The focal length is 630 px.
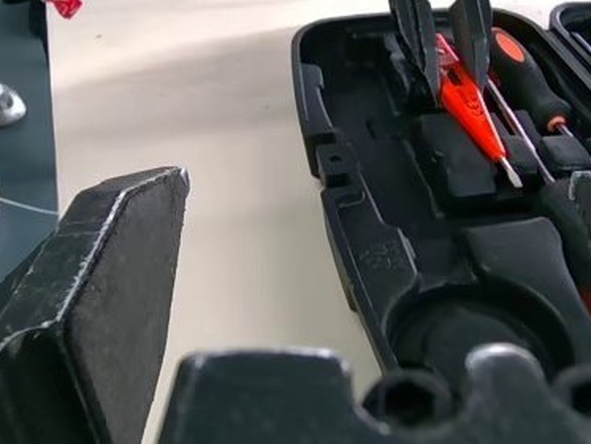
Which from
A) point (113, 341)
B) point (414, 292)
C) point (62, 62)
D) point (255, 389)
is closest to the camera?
point (255, 389)

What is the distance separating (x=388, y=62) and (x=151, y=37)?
0.485 feet

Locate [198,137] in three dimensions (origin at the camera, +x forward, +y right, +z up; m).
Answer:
(0.290, -0.044, 0.039)

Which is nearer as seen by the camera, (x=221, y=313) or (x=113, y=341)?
(x=113, y=341)

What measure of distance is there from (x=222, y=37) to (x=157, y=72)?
49 mm

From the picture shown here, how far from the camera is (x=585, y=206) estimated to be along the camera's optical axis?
98 mm

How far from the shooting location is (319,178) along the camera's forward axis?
0.24 metres

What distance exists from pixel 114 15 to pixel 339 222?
0.25m

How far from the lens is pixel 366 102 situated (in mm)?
287

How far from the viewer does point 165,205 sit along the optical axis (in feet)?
0.31

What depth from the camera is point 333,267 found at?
0.23 m

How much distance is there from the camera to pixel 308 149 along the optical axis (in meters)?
0.24

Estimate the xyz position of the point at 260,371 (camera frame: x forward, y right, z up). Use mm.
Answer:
(52, -3, -12)

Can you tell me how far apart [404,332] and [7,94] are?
5.309ft

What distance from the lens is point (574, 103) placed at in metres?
0.28

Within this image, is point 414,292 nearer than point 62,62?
Yes

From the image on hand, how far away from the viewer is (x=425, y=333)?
0.646ft

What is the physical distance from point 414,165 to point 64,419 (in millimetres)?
211

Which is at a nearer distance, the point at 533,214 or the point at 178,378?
the point at 178,378

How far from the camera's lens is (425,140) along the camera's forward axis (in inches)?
10.08

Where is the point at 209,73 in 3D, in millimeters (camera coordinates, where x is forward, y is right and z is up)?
(332, -45, 79)

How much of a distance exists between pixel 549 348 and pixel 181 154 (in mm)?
171

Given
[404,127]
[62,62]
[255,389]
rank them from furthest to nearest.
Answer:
1. [62,62]
2. [404,127]
3. [255,389]
